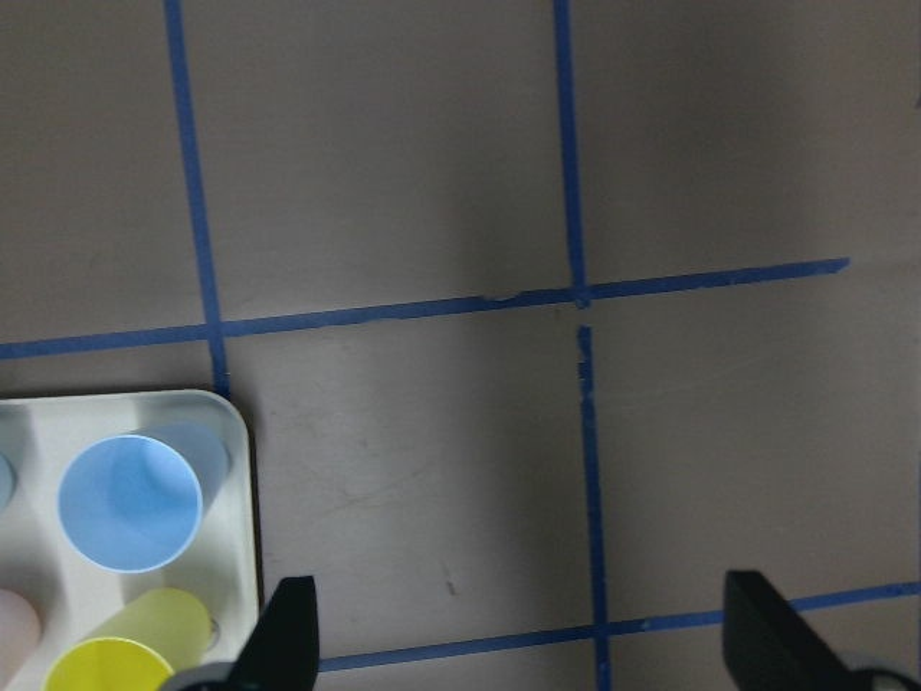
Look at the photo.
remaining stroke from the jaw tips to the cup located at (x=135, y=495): 0.24 meters
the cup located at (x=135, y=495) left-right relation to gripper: Left
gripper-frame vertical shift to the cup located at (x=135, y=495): 0.06 meters down
